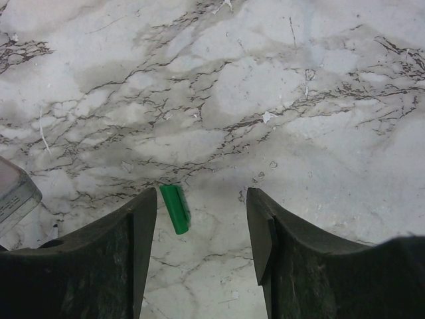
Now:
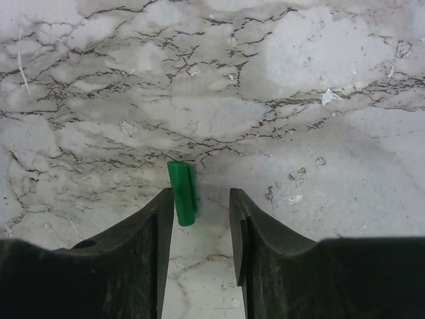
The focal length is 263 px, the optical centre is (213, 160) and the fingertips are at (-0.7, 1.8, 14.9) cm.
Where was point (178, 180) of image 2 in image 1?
[170, 198]
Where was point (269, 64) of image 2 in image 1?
[220, 101]
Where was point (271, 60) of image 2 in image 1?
[221, 98]
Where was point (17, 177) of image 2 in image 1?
[47, 221]
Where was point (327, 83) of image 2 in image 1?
[263, 107]
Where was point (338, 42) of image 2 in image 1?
[264, 77]
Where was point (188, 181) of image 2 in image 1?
[177, 198]
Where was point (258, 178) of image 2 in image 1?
[230, 186]
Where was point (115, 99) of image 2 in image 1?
[114, 147]
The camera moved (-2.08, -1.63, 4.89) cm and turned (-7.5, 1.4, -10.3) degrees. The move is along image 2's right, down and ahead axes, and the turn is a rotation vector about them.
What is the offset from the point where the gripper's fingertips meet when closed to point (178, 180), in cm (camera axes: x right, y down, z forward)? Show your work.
Match in image 1: (170, 198)
Lens distortion: small
Without the rotation = (170, 198) rotated by (7.5, -1.4, 10.3) degrees = (161, 155)
Disparity in y = 155 - 180 = -25 px
Pixels from centre = 155 - 160 = -5 px
Depth = (focal length * move down - pixels from centre * move ahead) / disparity = (263 * (-1.63) - (-5) * 4.89) / (-25) = (-428.69 - (-24.45)) / (-25) = -404.24 / (-25) = 16.2 cm
Right of the camera = (x - centre x) * depth / focal length = (178 - 213) * 16.2 / 263 = -2.2 cm
Down from the camera = (y - centre y) * depth / focal length = (180 - 160) * 16.2 / 263 = 1.2 cm
Offset = (right, down, depth) - fingertips = (-2.2, 1.2, 16.2) - (-0.7, 1.8, 14.9) = (-1.5, -0.6, 1.3) cm
Between the fingers? maybe
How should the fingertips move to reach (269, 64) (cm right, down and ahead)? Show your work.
Match in image 1: (220, 101)
Lens distortion: small
Without the rotation = (220, 101) rotated by (7.5, -1.4, 10.3) degrees = (228, 66)
Disparity in x = 228 - 269 = -41 px
Pixels from centre = 228 - 213 = 15 px
Depth = (focal length * move right - pixels from centre * move ahead) / disparity = (263 * (-2.08) - 15 * 4.89) / (-41) = (-547.04 - 73.35) / (-41) = -620.39 / (-41) = 15.1 cm
Right of the camera = (x - centre x) * depth / focal length = (269 - 213) * 15.1 / 263 = 3.2 cm
Down from the camera = (y - centre y) * depth / focal length = (64 - 160) * 15.1 / 263 = -5.5 cm
Offset = (right, down, depth) - fingertips = (3.2, -5.5, 15.1) - (-0.7, 1.8, 14.9) = (3.9, -7.3, 0.2) cm
Between the fingers? no
